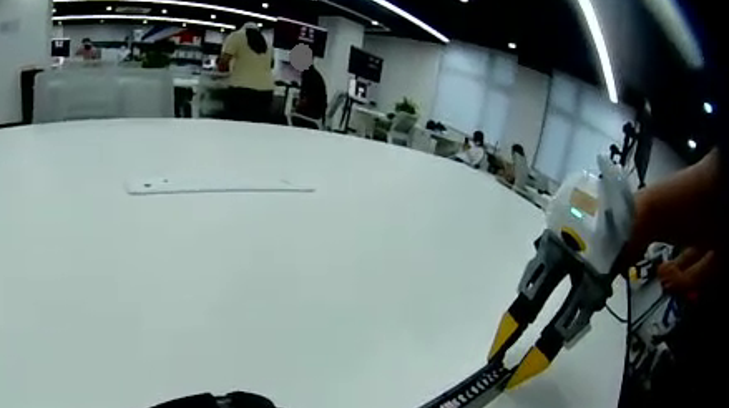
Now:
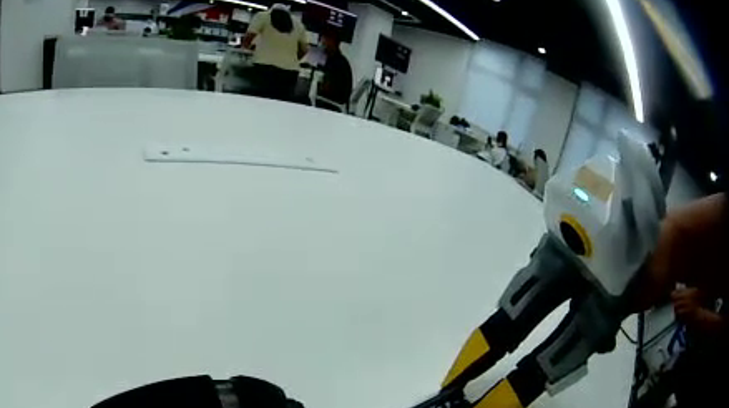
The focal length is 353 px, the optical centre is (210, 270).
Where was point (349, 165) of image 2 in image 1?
[328, 181]
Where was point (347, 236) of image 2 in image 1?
[331, 252]
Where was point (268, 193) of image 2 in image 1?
[251, 216]
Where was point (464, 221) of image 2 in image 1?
[444, 226]
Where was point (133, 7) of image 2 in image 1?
[108, 34]
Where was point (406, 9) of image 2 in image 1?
[376, 18]
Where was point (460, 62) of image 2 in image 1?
[432, 66]
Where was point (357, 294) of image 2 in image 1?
[344, 307]
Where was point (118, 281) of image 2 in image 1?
[116, 311]
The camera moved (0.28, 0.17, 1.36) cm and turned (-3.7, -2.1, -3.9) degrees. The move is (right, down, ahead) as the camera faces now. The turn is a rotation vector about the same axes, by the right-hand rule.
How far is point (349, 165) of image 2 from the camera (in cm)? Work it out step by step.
Match in image 1: (328, 181)
Lens distortion: too large to triangulate
Depth ≈ 52.1 cm
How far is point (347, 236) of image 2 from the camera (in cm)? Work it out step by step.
Match in image 1: (331, 252)
Lens distortion: too large to triangulate
Depth ≈ 33.3 cm
